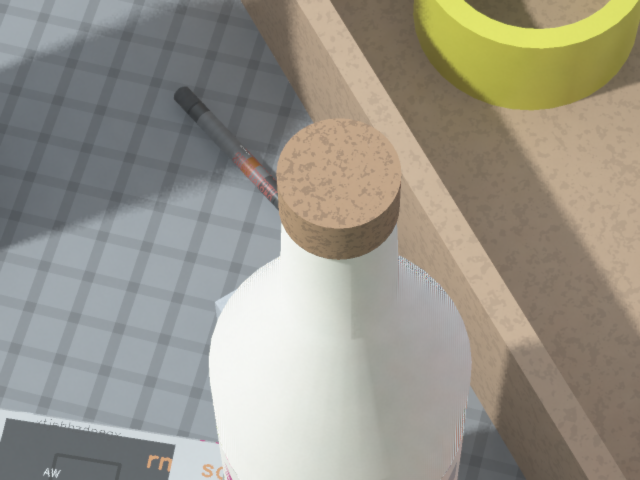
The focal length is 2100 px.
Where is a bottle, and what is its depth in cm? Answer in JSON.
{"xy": [340, 332], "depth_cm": 55.0}
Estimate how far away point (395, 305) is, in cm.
55.9
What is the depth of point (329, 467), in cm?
58.6
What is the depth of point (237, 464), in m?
0.620
